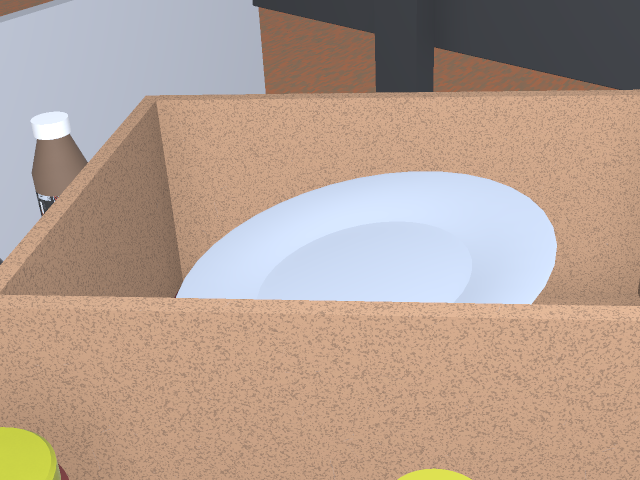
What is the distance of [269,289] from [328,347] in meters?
0.175

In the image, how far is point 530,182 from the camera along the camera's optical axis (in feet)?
2.144

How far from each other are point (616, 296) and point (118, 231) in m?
0.394

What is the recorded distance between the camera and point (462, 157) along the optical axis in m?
0.650

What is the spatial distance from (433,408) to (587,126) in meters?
0.311

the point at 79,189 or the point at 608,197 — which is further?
the point at 608,197

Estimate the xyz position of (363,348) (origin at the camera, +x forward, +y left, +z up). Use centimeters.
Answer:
(39.2, -2.0, -5.0)

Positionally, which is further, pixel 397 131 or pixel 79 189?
pixel 397 131

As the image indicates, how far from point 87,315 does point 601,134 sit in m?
0.407

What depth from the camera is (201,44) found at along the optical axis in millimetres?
1061

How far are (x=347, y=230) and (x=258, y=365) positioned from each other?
220 mm

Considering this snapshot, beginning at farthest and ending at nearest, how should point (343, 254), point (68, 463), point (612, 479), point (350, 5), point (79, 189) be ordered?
point (350, 5) > point (343, 254) > point (79, 189) > point (68, 463) > point (612, 479)

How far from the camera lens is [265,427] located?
1.383ft

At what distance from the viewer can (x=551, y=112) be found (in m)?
0.625

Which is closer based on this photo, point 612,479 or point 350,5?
point 612,479

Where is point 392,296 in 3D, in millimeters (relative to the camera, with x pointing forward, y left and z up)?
(523, -44, -35)

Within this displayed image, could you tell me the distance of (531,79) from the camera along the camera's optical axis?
3.184m

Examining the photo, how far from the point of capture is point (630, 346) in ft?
1.231

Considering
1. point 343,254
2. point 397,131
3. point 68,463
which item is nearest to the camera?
point 68,463

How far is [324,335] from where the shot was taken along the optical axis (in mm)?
391

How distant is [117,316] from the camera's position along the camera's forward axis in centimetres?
39.8

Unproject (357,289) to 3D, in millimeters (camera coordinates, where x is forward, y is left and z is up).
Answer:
(539, -24, -31)
